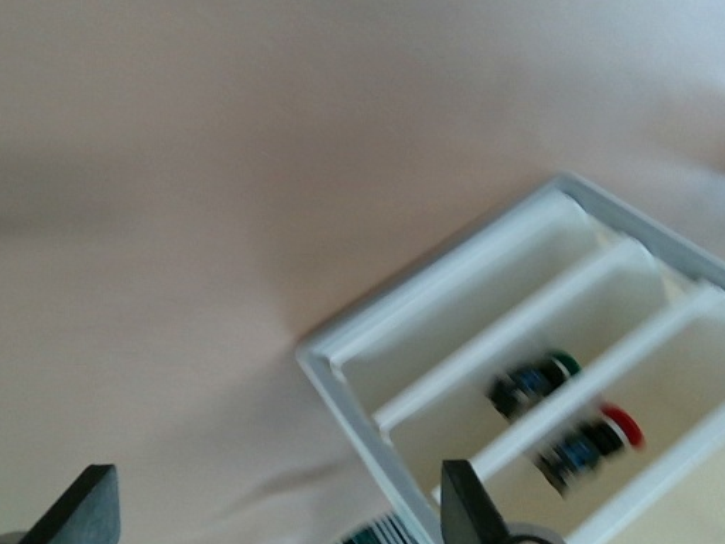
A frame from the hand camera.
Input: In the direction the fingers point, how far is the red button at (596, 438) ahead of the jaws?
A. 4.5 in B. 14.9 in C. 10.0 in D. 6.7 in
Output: C. 10.0 in
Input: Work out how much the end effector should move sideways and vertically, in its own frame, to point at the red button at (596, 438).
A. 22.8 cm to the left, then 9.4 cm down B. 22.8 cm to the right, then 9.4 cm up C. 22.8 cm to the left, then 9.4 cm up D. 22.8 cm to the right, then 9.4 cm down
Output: D. 22.8 cm to the right, then 9.4 cm down
